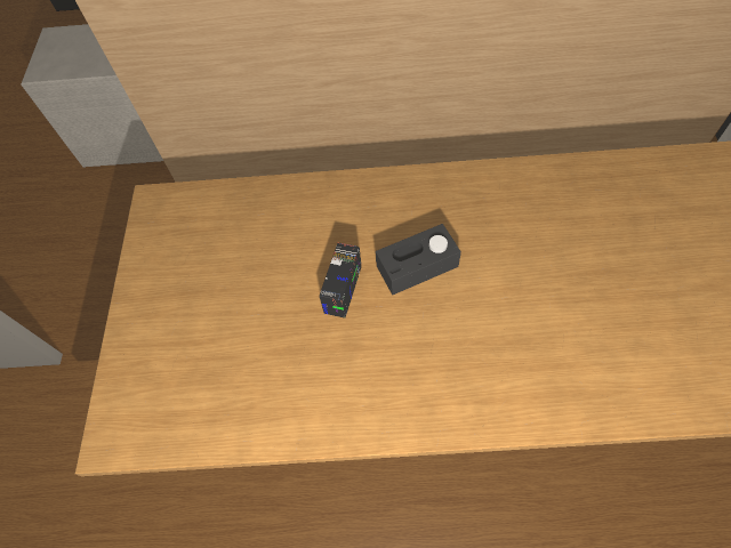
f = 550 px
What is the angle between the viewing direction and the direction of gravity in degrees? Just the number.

30

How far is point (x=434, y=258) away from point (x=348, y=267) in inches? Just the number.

7

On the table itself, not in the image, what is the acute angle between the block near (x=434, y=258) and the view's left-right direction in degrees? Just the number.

24

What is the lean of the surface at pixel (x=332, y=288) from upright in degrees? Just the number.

90

